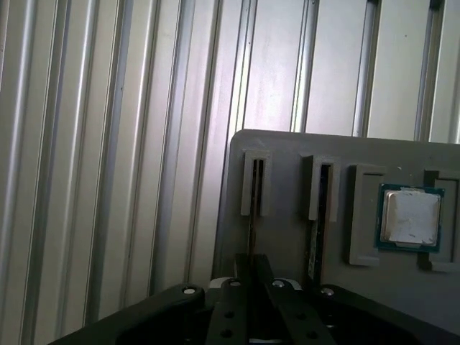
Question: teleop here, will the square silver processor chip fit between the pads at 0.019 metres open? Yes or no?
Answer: no

